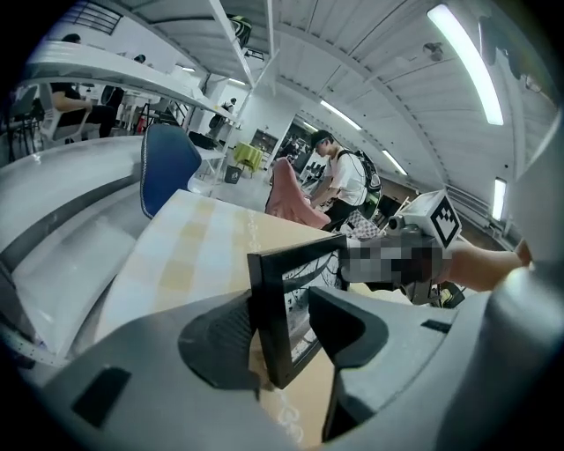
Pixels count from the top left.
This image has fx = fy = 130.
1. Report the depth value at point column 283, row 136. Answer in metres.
That's 4.43 metres.
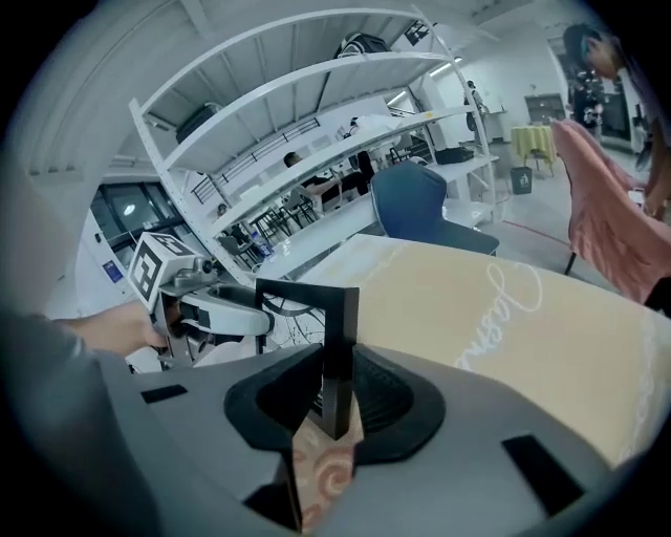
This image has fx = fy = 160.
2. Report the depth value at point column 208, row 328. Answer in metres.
That's 0.14 metres.
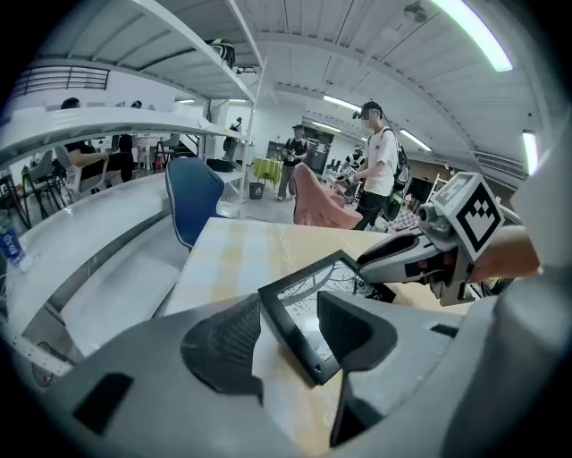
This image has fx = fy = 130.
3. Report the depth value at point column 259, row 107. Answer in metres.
That's 3.83 metres.
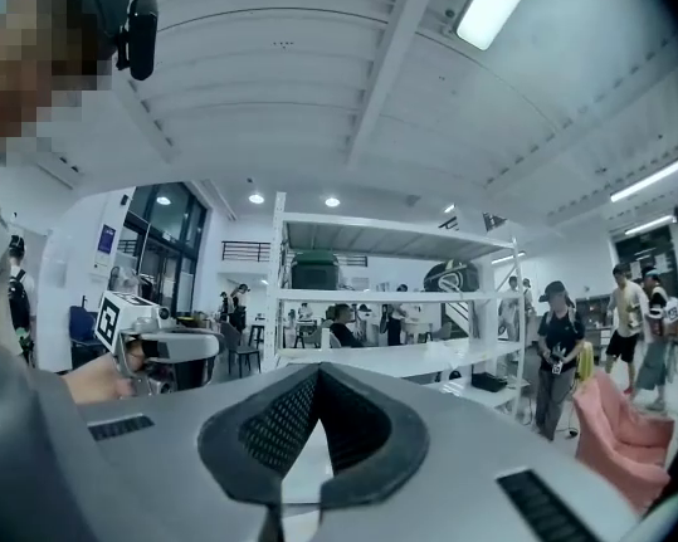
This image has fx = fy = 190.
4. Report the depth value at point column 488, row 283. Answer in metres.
That's 1.86 metres.
